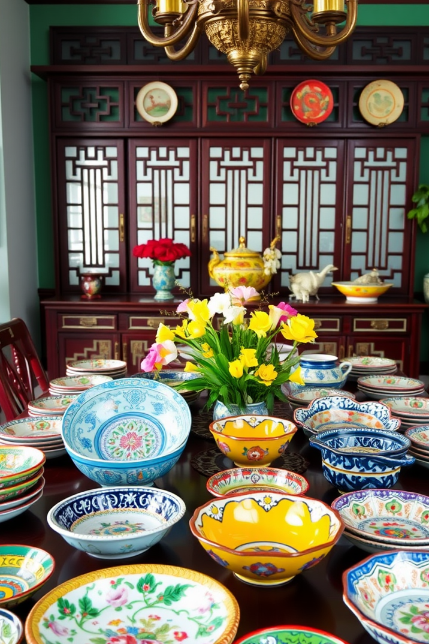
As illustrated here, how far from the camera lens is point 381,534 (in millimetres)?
1042

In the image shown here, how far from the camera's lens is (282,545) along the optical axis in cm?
100

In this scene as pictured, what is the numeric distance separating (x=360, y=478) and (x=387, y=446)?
0.80 ft

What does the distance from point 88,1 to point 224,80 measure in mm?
1067

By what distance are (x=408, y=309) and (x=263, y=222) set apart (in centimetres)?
110

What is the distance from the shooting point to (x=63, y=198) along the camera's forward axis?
13.6 ft

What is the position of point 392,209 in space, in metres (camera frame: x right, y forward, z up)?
(1.16, 4.09, 0.73)

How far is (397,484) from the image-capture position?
131 centimetres

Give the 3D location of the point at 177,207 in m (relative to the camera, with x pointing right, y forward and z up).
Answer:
(-0.25, 4.18, 0.76)

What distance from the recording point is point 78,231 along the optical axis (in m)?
4.25

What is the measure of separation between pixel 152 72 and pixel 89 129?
533 mm

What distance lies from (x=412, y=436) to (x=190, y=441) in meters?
0.56

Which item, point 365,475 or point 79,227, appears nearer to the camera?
point 365,475

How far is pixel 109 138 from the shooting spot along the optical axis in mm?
4082

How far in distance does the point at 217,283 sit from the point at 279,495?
3.19 metres

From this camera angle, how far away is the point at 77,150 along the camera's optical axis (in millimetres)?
4144

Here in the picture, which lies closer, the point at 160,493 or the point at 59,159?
the point at 160,493

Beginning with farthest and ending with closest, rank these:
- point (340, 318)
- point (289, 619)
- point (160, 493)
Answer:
point (340, 318)
point (160, 493)
point (289, 619)

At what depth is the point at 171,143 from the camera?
4077 millimetres

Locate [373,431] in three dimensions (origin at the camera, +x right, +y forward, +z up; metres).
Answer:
(0.36, 1.43, -0.25)

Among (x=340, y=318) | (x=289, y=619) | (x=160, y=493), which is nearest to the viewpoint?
(x=289, y=619)

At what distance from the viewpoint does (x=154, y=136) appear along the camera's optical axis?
405cm

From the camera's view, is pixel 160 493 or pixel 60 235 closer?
pixel 160 493
